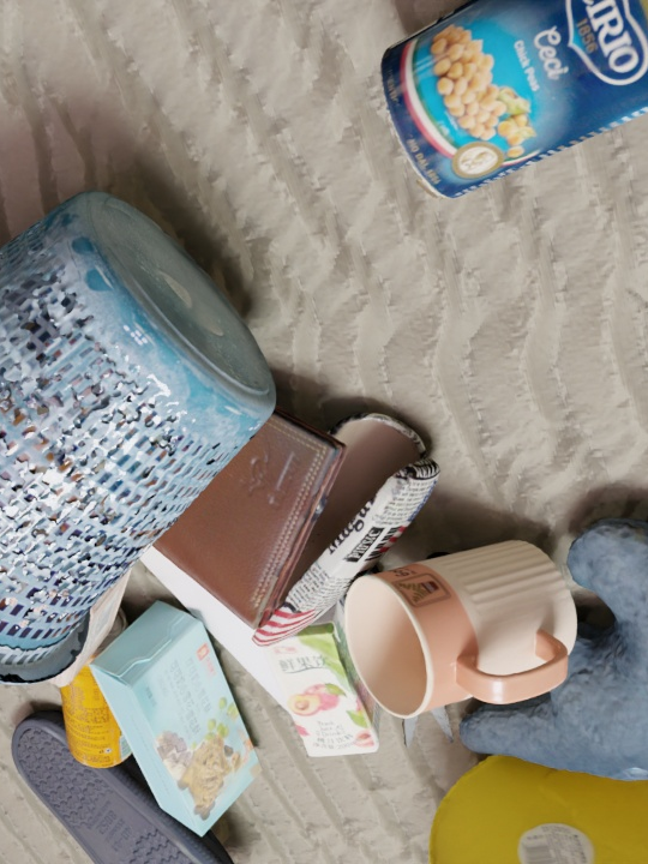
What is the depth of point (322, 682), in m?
0.732
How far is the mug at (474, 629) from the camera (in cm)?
62.6
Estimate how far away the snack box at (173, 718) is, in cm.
82.6
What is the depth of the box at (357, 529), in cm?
65.7
